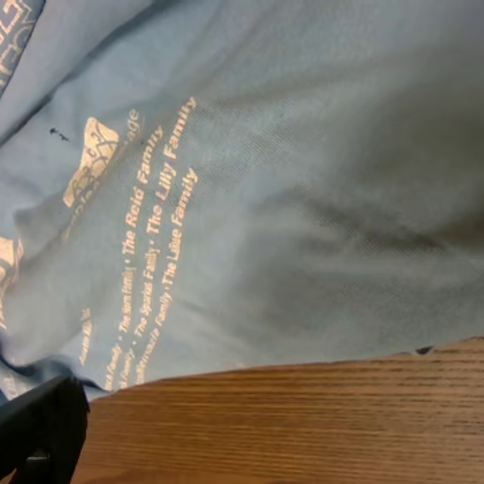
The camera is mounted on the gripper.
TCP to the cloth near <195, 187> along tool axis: 3.1 in
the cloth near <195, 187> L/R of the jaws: Left
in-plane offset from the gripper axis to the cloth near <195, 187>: Left by 1.3 in, up by 0.9 in
